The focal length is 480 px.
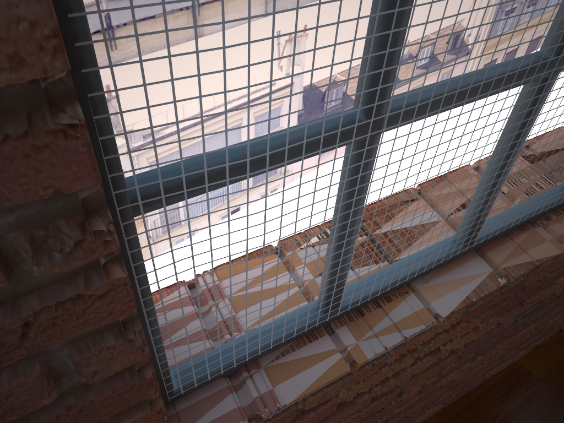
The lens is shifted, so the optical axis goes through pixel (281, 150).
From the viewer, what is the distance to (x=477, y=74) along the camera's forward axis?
60cm

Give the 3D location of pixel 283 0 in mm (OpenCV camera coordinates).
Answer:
(20, -1562, 5036)

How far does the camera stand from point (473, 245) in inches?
33.4

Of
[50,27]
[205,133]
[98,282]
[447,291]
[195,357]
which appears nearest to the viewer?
[50,27]

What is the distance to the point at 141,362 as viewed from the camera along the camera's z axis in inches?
17.1

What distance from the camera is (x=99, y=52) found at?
160 inches

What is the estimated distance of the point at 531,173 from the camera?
1.10m

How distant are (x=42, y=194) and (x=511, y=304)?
994 mm

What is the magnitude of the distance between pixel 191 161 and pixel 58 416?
25 cm

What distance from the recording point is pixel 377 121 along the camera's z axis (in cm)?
53

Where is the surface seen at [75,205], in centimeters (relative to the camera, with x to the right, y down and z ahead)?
(-13, 3, 30)

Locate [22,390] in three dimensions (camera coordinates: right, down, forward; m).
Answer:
(-0.20, 0.18, 0.37)

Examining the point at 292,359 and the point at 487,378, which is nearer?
the point at 292,359

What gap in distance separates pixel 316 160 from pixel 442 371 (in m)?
6.15

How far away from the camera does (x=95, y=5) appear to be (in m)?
3.81

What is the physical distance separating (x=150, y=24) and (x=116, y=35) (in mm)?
310

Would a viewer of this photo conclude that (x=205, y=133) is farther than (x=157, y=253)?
No

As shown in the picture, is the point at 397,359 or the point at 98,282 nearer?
the point at 98,282

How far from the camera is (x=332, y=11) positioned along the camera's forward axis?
221 inches

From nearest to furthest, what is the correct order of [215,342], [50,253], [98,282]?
[50,253]
[98,282]
[215,342]

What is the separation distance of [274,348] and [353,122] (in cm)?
42

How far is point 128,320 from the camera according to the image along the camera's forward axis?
406 millimetres

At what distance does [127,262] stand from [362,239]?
56 cm
